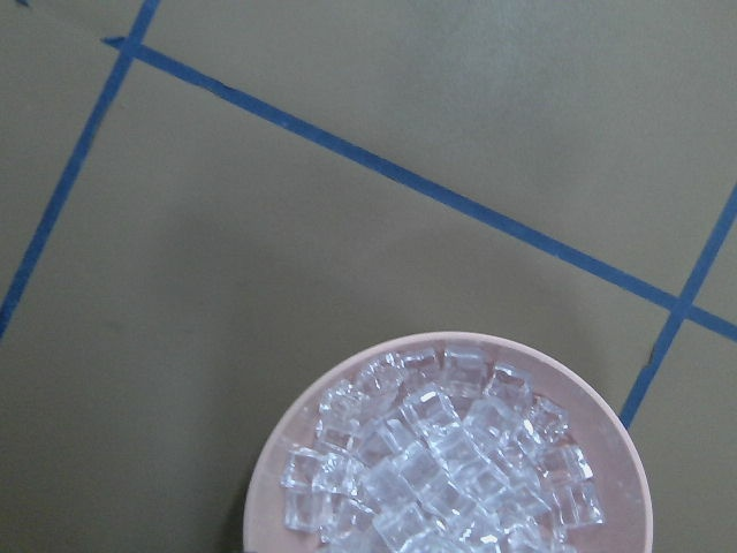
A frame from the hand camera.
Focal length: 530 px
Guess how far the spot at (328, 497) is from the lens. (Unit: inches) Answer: Relative to the camera, the spot at (328, 497) sits at a depth of 12.1 inches.
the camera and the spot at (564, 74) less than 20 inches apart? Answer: Yes
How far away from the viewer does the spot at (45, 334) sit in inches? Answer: Seen from the camera, the spot at (45, 334) lies at a depth of 14.1 inches.
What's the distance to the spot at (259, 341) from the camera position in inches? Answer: From the lens, the spot at (259, 341) is about 14.1 inches away.
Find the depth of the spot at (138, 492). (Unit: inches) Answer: In camera coordinates, the spot at (138, 492) has a depth of 14.2 inches.
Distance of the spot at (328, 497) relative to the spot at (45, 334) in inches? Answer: The straight-line distance between the spot at (45, 334) and the spot at (328, 497) is 8.6 inches.
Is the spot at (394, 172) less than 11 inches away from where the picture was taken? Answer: No
